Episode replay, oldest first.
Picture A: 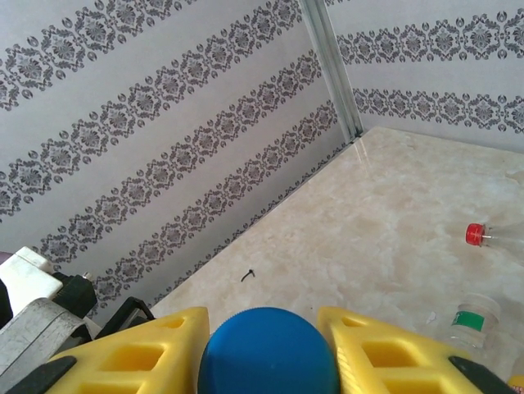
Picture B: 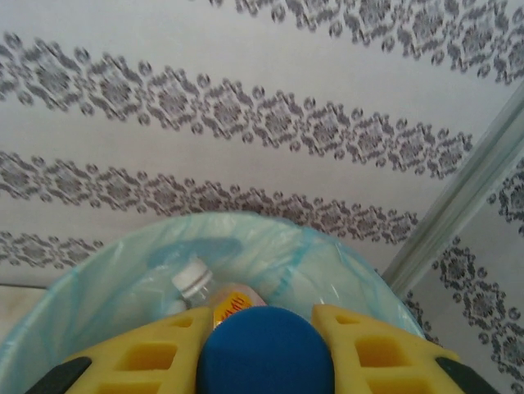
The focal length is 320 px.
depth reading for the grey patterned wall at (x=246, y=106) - 361 mm
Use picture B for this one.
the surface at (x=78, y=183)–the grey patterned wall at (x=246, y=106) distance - 233 mm
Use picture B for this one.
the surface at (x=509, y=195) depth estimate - 398 mm
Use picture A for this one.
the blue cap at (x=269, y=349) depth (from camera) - 70 mm
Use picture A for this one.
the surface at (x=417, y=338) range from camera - 70 mm
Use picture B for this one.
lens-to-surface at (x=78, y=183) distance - 402 mm
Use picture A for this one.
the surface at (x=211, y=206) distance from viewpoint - 750 mm
